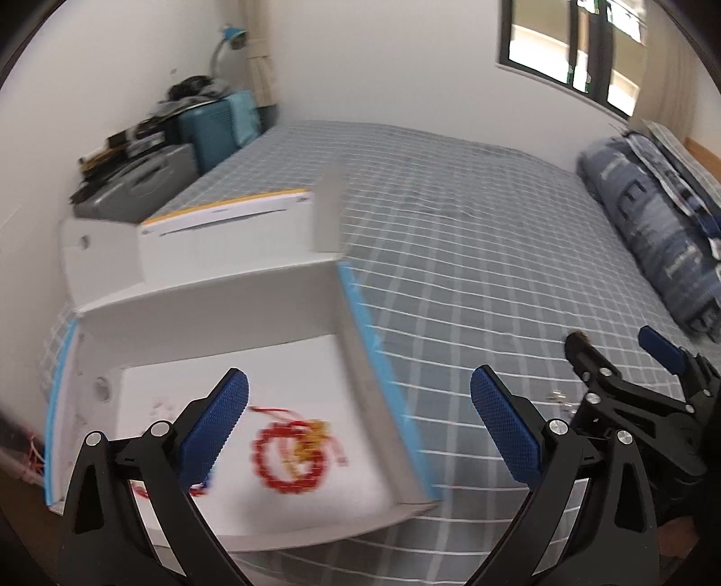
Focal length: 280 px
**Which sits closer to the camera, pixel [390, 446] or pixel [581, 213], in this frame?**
pixel [390, 446]

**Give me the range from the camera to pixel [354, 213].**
23.7 inches

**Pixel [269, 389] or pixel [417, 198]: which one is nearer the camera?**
pixel [269, 389]

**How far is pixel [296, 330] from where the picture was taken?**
12.9 inches

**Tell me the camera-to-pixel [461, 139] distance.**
39.0 inches

